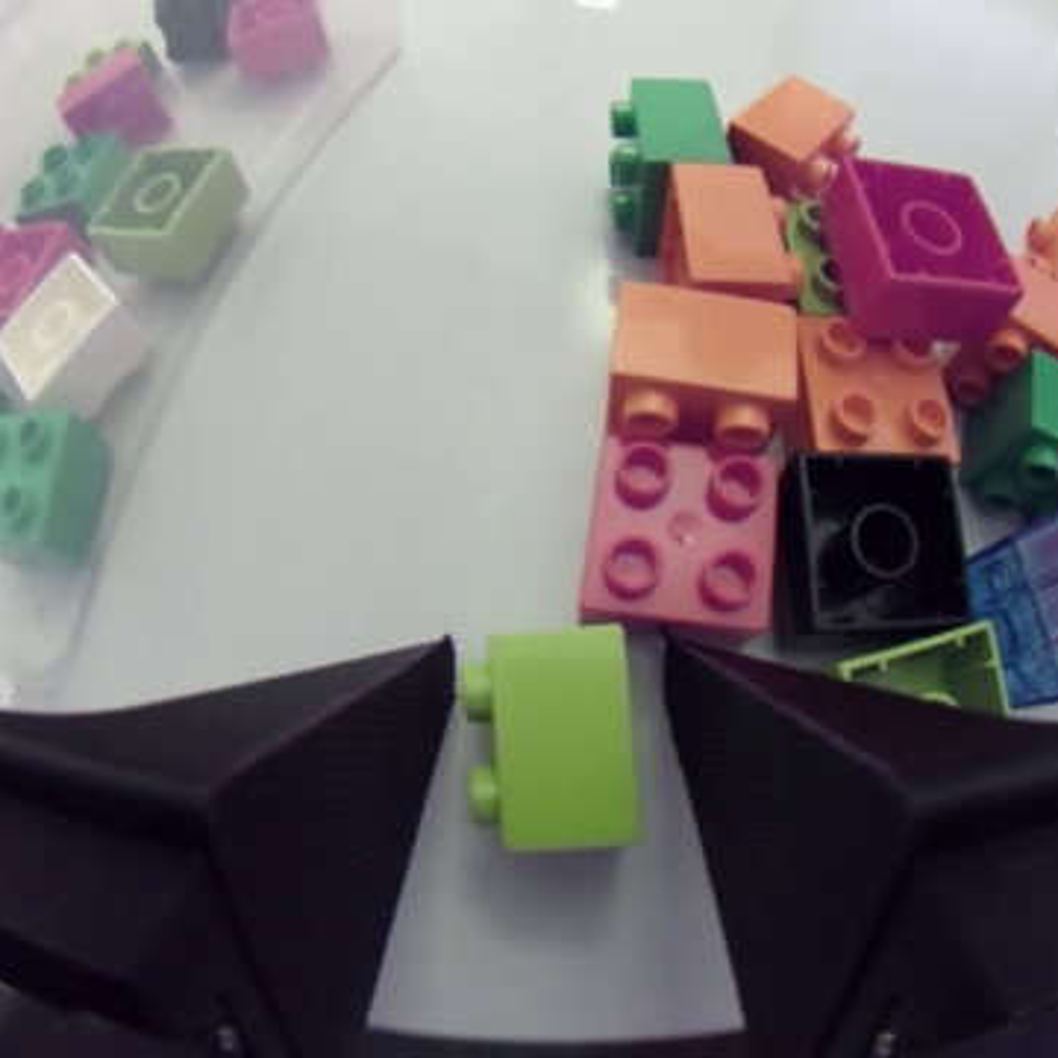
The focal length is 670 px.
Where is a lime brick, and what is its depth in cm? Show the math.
Pixel: (562, 745)
Edges: (490, 745), (634, 733)
Apparent size = √((634 - 490)² + (745 - 733)²) = 144 px
Real size ≈ 2.0 cm
Depth = focal length × real size / apparent size = 670 × 2.0 / 144 = 9.3 cm
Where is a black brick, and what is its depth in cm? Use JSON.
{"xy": [874, 545], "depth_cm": 10.9}
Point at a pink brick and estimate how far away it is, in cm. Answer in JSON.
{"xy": [680, 530], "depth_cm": 10.8}
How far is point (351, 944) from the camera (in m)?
0.062
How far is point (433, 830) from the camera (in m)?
0.109
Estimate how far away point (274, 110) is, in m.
0.142
